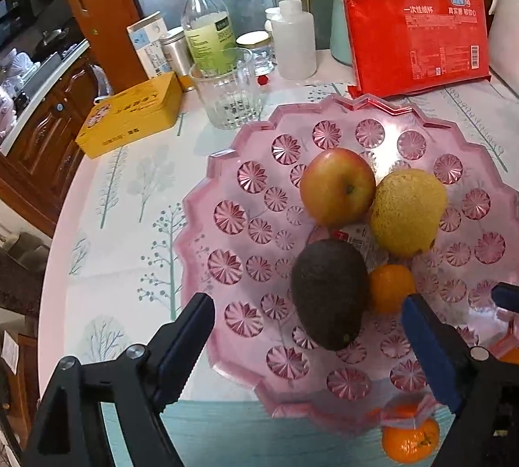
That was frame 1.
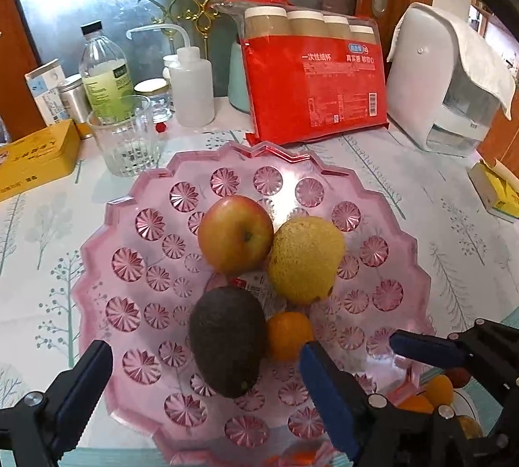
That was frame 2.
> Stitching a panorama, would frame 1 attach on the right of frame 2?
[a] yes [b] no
b
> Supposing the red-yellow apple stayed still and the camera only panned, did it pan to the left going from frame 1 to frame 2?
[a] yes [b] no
b
